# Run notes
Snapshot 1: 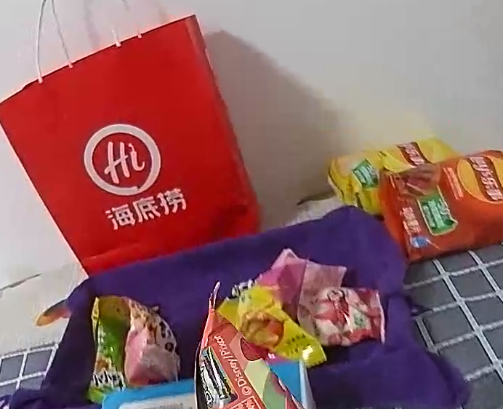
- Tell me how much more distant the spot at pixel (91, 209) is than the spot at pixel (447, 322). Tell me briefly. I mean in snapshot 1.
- Something like 15.2 centimetres.
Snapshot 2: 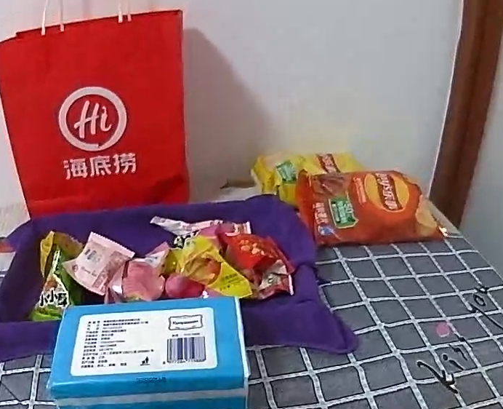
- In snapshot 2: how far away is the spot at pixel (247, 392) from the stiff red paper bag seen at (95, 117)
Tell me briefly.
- Around 36.4 centimetres.
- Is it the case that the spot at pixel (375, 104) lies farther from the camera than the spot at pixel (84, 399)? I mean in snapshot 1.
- Yes
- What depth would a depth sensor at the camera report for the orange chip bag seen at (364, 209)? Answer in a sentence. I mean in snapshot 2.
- I'd estimate 55.5 centimetres.
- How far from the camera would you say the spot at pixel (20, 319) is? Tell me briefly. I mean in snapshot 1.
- 54.8 centimetres, roughly.
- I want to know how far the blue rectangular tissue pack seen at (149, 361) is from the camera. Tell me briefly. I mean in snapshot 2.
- Approximately 31.3 centimetres.
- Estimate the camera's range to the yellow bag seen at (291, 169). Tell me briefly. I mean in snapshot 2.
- Roughly 62.8 centimetres from the viewpoint.
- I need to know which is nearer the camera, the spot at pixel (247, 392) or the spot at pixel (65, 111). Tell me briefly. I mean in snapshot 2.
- The spot at pixel (247, 392), it seems.
